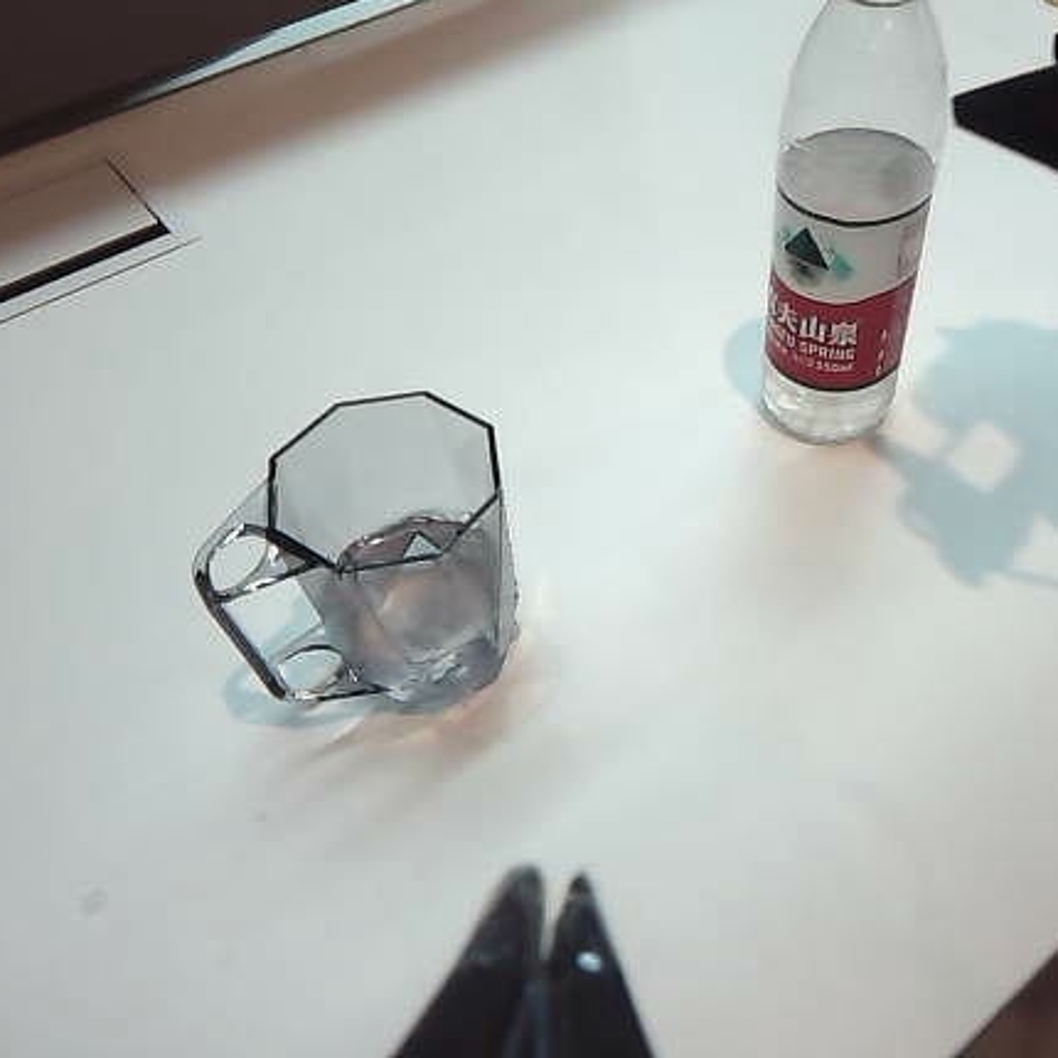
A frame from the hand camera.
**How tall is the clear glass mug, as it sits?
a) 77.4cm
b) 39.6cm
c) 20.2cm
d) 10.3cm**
d

